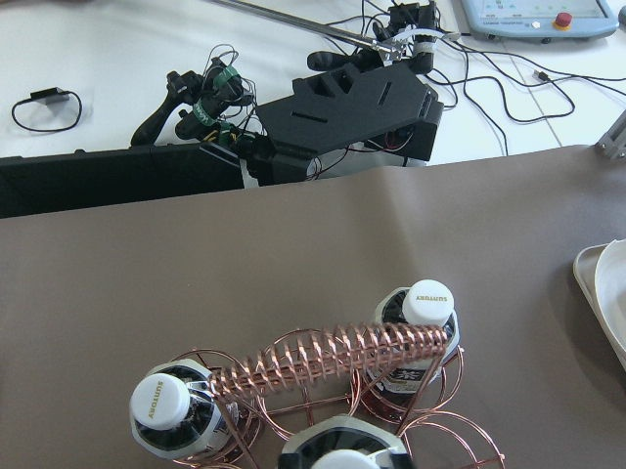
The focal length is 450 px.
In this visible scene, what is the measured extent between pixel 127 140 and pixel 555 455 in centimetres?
74.3

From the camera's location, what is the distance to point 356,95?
658 millimetres

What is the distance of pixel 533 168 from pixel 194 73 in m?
0.525

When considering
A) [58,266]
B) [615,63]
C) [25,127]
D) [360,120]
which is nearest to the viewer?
[58,266]

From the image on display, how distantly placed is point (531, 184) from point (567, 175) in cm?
5.7

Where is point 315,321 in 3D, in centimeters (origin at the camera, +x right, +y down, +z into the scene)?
(0.2, 9.6, 51.2)

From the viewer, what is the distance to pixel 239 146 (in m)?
0.682

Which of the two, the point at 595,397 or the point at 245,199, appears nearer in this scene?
the point at 595,397

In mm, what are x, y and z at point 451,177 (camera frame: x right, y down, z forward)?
(188, -82, 620)

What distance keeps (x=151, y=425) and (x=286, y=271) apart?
0.298 m

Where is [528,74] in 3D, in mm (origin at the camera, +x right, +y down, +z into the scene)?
(417, -315, 880)

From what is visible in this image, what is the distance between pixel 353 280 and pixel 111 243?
29.7 centimetres

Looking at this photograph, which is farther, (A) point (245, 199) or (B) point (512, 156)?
(B) point (512, 156)

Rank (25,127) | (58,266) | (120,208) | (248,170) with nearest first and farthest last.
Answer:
(58,266), (120,208), (248,170), (25,127)

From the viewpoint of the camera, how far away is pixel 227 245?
0.558m

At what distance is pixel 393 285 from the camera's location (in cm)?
53.7

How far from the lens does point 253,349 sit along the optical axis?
0.495 metres

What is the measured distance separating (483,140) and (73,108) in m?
0.721

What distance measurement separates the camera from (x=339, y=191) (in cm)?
60.4

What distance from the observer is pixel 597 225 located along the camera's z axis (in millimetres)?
586

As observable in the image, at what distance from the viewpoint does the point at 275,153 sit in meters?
0.617

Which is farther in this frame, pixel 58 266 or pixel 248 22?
pixel 248 22

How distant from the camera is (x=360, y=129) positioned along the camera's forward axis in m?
0.622
